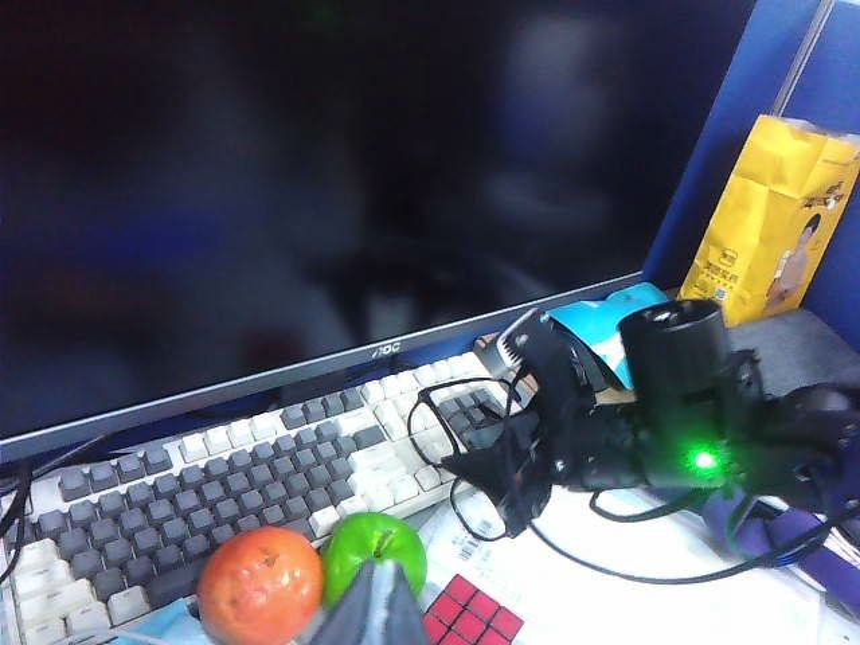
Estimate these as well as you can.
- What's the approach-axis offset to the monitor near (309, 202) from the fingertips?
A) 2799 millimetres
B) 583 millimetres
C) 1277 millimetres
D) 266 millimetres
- D
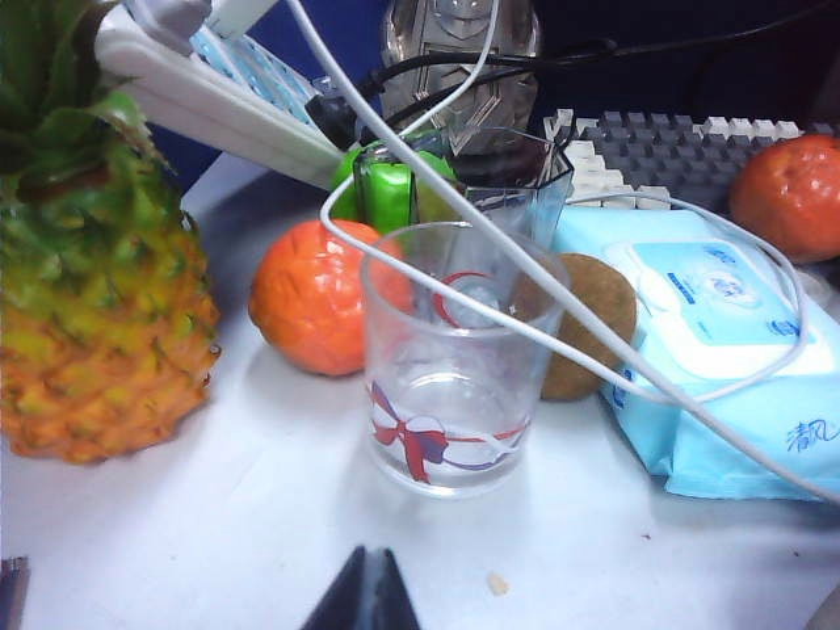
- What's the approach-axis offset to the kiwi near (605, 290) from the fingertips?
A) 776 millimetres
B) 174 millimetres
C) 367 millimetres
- B
